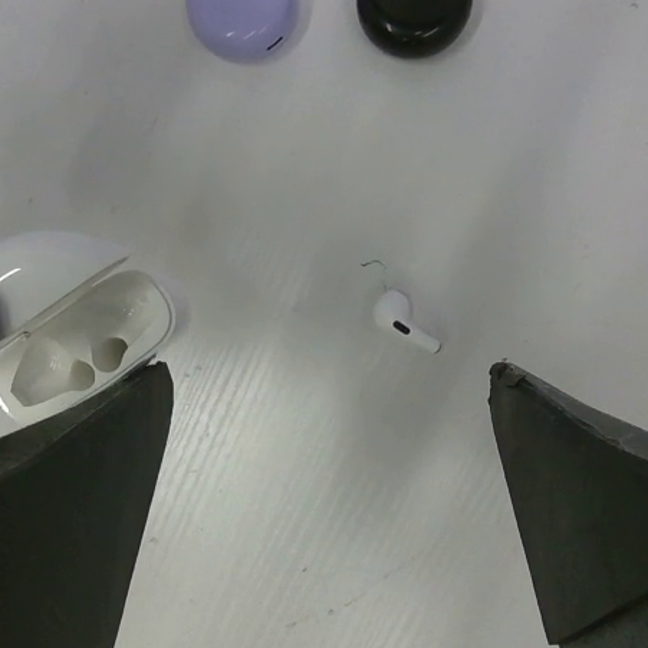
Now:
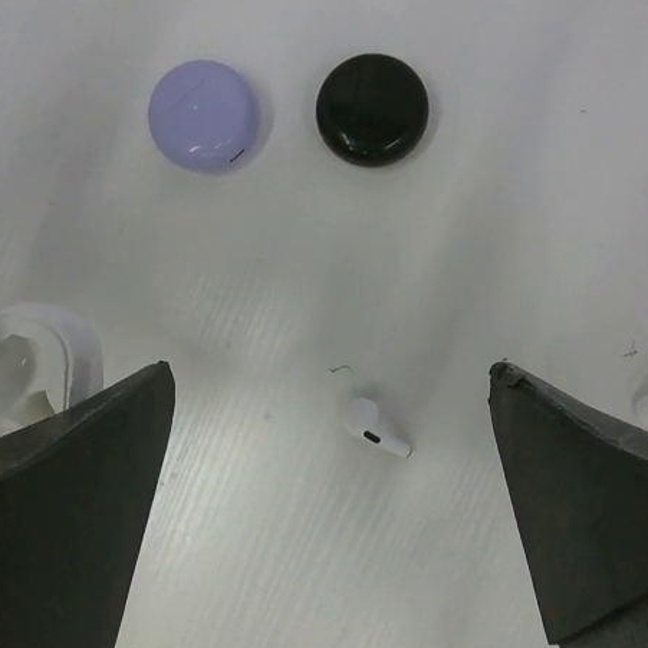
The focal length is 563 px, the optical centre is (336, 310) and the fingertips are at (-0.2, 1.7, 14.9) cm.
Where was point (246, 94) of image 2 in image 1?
out of view
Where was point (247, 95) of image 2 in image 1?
out of view
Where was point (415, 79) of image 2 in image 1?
out of view
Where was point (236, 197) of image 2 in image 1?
[272, 88]
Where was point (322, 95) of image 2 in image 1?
out of view
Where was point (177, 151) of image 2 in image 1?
[213, 36]
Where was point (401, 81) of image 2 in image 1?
out of view
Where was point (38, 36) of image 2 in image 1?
out of view
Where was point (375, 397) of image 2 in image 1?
[407, 291]
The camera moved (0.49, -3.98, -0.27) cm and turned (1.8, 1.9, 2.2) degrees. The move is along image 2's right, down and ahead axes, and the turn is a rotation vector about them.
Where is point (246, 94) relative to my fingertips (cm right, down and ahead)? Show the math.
Match in image 1: out of view, so can't triangulate
Depth by eye ≈ 24.5 cm
Right of the camera = (x − centre x) × depth ÷ focal length = (246 − 336) × 24.5 ÷ 563 = -3.9 cm
Down from the camera = (y − centre y) × depth ÷ focal length = (94 − 310) × 24.5 ÷ 563 = -9.4 cm
From the fingertips = (right, down, depth) − fingertips = (-3.9, -9.4, 24.5) − (-0.2, 1.7, 14.9) = (-3.7, -11.1, 9.6) cm
If I closed now, would that point be between the fingertips? no
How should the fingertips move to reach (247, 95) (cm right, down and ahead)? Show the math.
Match in image 1: out of view, so can't triangulate
Depth by eye ≈ 24.6 cm
Right of the camera = (x − centre x) × depth ÷ focal length = (247 − 336) × 24.6 ÷ 563 = -3.9 cm
Down from the camera = (y − centre y) × depth ÷ focal length = (95 − 310) × 24.6 ÷ 563 = -9.4 cm
From the fingertips = (right, down, depth) − fingertips = (-3.9, -9.4, 24.6) − (-0.2, 1.7, 14.9) = (-3.7, -11.1, 9.7) cm
If I closed now, would that point be between the fingertips? no
